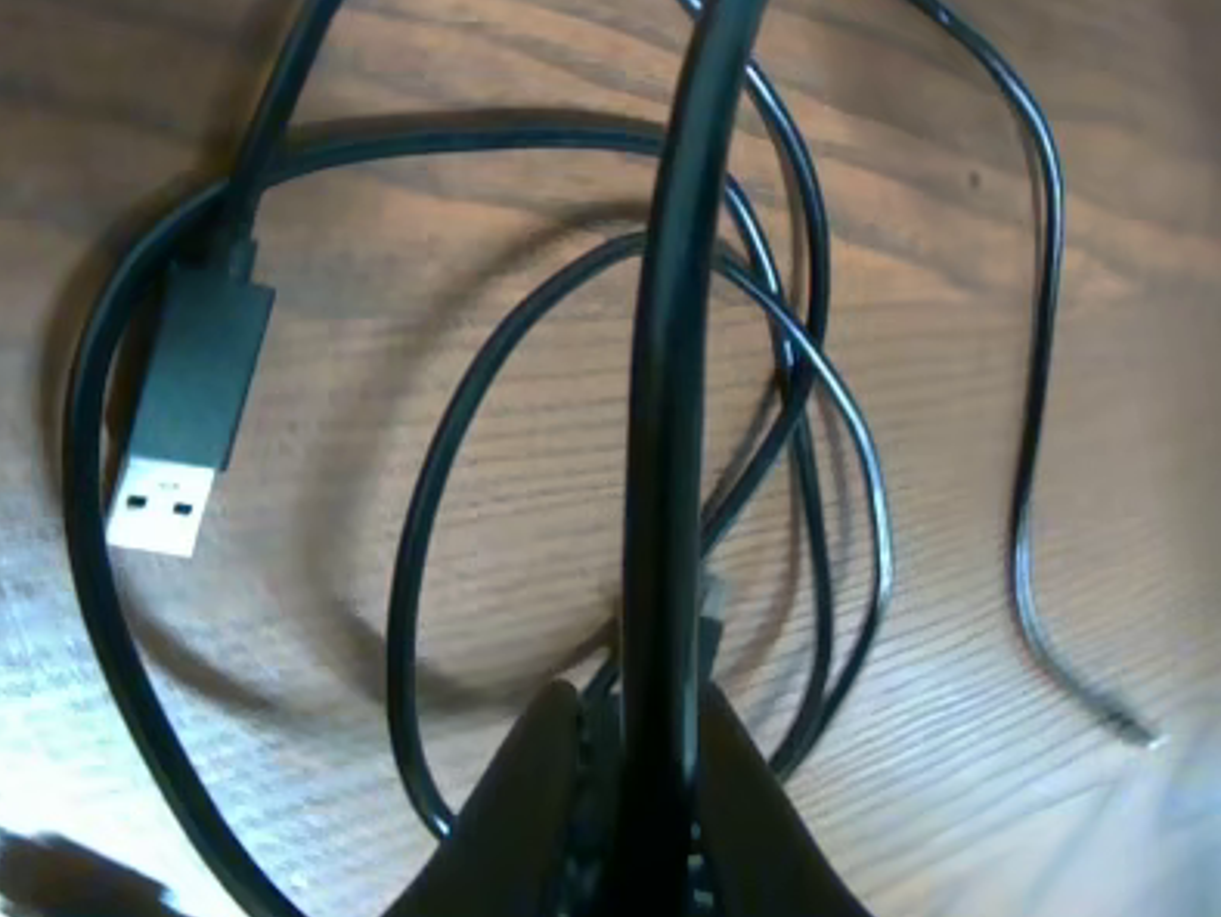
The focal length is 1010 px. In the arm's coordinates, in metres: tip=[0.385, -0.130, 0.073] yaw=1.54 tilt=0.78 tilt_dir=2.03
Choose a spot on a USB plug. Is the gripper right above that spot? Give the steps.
USB plug: pixel (190, 429)
Going straight down, the gripper lands at: (283, 549)
Offset right in the picture ≈ -0.015 m
Offset up in the picture ≈ 0.022 m
Picture right, in the arm's axes = (cos(yaw), sin(yaw)) = (cos(1.54), sin(1.54)) = (0.031, 1.000)
Picture up, in the arm's axes = (-sin(yaw), cos(yaw)) = (-1.000, 0.031)
Move = offset right * picture right + offset up * picture up = -0.015 * (0.031, 1.000) + 0.022 * (-1.000, 0.031) = (-0.022, -0.014) m
Target = tip + move = (0.385, -0.130) + (-0.022, -0.014) = (0.363, -0.144) m
Distance to move = sqrt((-0.022)^2 + (-0.014)^2) = 0.026 m
Lined up (within 0.02 m)? 0.026 >= 0.02, so no
